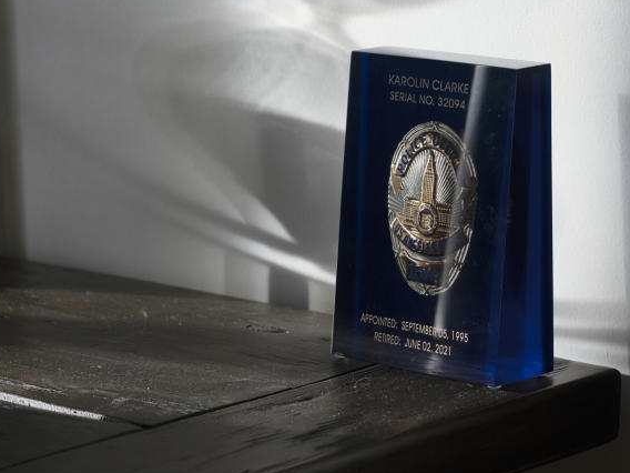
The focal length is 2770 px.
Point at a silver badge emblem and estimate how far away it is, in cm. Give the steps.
Pixel: (430, 207)
Edges: (429, 294), (434, 122)
Span in pixels = sqrt((434 - 429)**2 + (294 - 122)**2) = 172 px
Real span ~ 8.1 cm
Distance = focal length * real span / span in pixels = 2770 * 8.1 / 172 = 130.4 cm
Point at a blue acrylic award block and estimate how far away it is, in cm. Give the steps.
Pixel: (446, 218)
Edges: (440, 56), (449, 374)
Span in pixels = sqrt((449 - 440)**2 + (374 - 56)**2) = 318 px
Real span ~ 14.8 cm
Distance = focal length * real span / span in pixels = 2770 * 14.8 / 318 = 128.9 cm
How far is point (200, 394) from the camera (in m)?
1.279
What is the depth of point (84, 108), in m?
1.538
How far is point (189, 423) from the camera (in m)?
1.238
